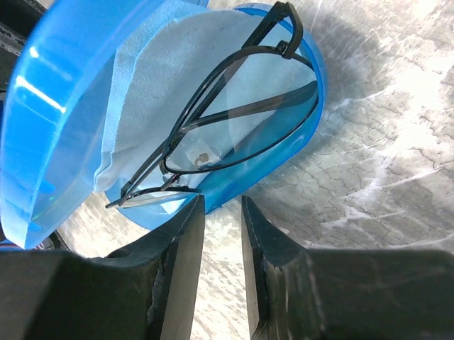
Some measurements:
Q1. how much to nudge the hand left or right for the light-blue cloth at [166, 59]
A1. Left: 1.5 cm.

